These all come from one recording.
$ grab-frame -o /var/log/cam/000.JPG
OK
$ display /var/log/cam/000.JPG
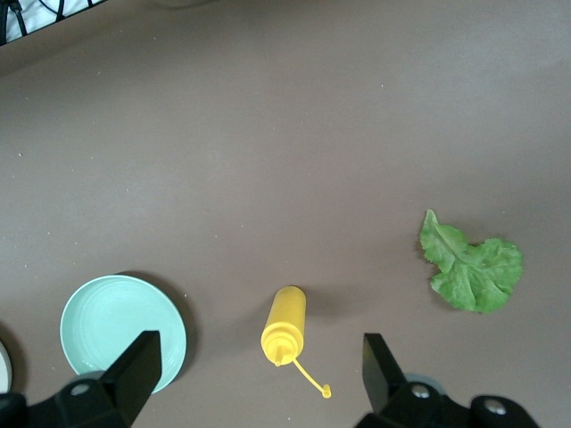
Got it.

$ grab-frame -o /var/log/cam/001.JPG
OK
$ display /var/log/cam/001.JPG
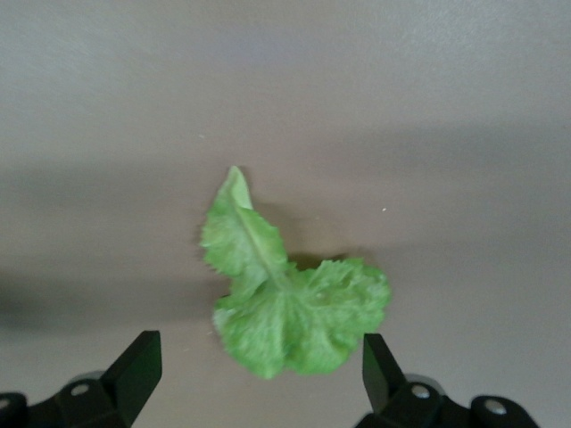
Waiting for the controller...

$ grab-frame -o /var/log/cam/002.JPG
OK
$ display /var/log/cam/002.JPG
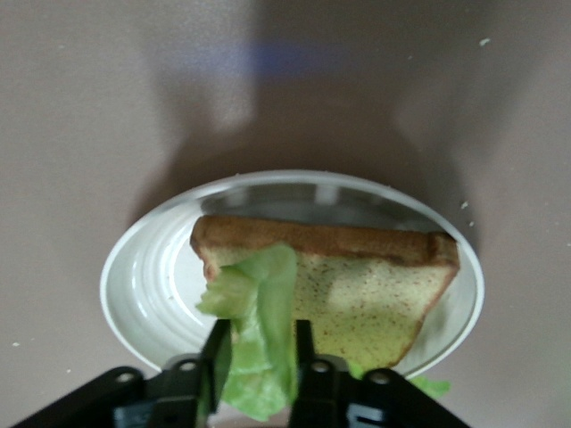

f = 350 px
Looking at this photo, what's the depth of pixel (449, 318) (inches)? 7.4
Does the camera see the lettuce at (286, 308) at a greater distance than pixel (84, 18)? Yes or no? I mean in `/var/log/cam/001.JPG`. Yes
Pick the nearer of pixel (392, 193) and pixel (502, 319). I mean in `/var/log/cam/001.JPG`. pixel (392, 193)
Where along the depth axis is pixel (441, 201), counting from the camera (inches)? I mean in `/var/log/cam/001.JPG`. 9.4
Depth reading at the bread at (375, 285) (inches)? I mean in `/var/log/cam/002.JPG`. 6.3
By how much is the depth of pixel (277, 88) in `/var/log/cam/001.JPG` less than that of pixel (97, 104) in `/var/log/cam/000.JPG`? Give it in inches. 11.6
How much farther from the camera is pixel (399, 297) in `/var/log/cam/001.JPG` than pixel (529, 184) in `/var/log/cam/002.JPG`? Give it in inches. 4.1
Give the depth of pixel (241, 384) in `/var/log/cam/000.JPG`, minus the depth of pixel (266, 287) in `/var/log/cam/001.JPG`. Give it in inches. 12.0
